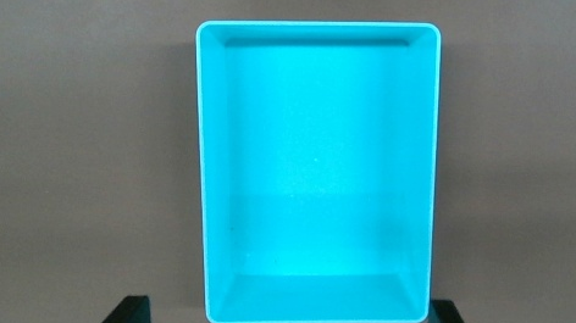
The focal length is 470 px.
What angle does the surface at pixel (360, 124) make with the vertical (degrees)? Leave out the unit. 90
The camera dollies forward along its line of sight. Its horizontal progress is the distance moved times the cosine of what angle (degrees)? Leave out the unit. 78
